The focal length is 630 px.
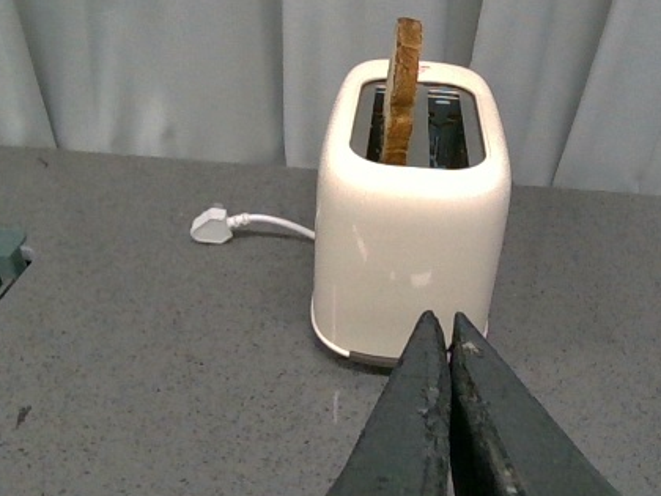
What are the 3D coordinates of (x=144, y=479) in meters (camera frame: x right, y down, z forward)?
(-0.116, 0.145, 0.409)

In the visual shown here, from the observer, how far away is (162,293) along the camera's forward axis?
553mm

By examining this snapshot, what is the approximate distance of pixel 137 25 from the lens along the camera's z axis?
2.221ft

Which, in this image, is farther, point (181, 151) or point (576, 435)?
point (181, 151)

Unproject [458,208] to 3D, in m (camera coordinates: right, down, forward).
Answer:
(0.081, -0.025, 0.390)

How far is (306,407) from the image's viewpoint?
1.487ft

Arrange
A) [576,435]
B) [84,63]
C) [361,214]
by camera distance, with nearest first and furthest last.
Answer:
[361,214] → [576,435] → [84,63]

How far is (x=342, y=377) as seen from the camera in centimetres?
47.5

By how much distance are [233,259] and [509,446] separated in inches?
20.98

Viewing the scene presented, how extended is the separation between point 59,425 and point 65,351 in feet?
0.234

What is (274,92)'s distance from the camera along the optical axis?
27.59 inches

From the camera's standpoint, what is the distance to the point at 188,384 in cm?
47.0

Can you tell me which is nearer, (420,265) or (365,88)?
(420,265)

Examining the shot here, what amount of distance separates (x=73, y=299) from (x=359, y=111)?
29.1 centimetres

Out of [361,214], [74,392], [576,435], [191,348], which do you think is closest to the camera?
[361,214]

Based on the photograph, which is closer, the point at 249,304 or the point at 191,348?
the point at 191,348

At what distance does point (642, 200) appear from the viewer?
0.685 m

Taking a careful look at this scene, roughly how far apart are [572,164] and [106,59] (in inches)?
20.87

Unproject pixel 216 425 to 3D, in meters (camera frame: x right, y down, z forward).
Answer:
(-0.077, 0.121, 0.441)

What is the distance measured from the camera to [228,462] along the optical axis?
0.418 metres

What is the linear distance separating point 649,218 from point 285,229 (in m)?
0.392

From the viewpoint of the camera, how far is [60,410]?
1.485 ft

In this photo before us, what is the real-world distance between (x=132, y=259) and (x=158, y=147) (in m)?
0.211
